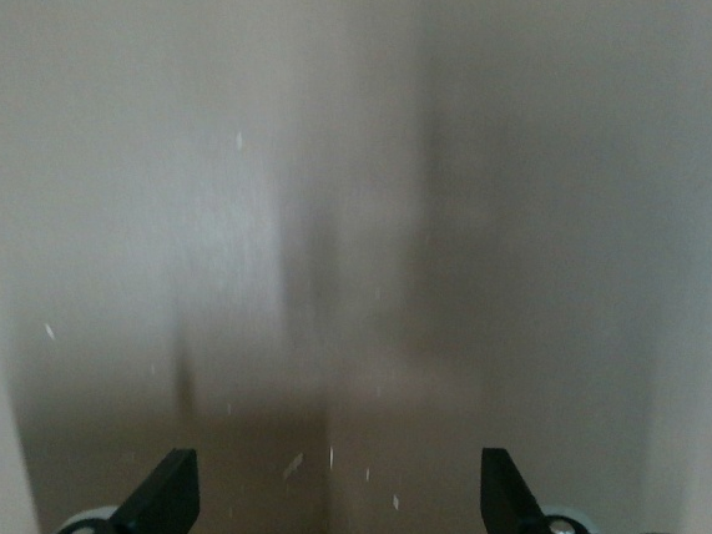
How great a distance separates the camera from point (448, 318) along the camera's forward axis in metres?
0.255

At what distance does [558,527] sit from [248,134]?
0.679 feet

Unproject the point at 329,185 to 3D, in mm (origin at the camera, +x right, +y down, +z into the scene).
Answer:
(-13, -41, 243)

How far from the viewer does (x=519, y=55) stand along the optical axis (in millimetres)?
233

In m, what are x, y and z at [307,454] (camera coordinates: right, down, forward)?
(-0.027, 0.105, 0.268)

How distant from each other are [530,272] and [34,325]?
26.2 centimetres

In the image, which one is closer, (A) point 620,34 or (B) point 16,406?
(A) point 620,34

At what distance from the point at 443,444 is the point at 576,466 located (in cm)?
8.0

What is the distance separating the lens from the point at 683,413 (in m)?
0.264

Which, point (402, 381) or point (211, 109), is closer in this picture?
point (211, 109)

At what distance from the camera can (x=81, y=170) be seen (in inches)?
9.54

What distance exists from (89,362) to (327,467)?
141 millimetres

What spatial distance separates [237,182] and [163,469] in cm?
14.6

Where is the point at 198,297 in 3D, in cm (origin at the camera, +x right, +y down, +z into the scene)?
(-8.1, 1.6, 25.3)

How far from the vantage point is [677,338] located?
25.7cm

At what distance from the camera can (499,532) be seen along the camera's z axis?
0.411 feet

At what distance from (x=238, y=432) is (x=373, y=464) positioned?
0.077 metres

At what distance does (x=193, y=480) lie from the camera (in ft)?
0.494

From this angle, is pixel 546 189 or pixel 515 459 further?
pixel 515 459

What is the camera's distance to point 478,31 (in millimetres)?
231

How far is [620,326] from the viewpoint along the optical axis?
256 mm
